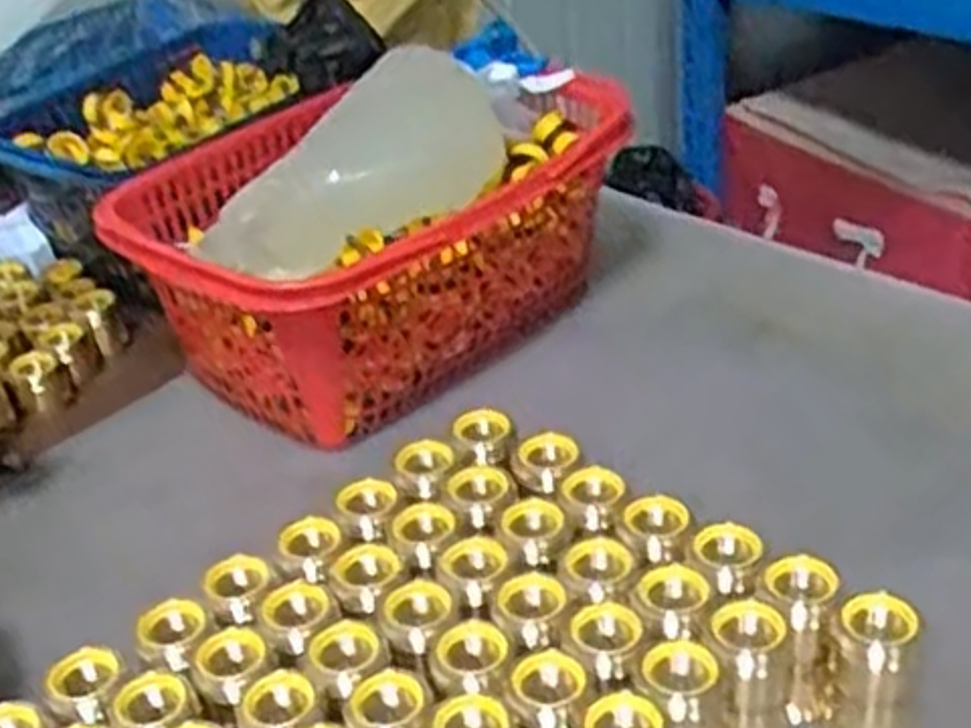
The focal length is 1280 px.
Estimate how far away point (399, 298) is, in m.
0.694
